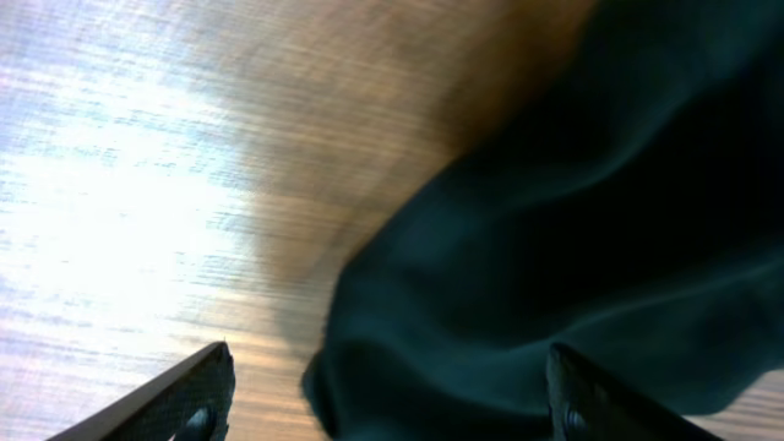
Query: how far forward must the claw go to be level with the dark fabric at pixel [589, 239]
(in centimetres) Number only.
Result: 1.6
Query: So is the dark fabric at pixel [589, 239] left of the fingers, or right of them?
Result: right
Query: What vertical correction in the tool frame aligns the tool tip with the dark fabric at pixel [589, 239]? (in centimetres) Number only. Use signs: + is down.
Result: -2.4
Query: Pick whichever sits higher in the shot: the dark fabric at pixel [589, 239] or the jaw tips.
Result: the dark fabric at pixel [589, 239]
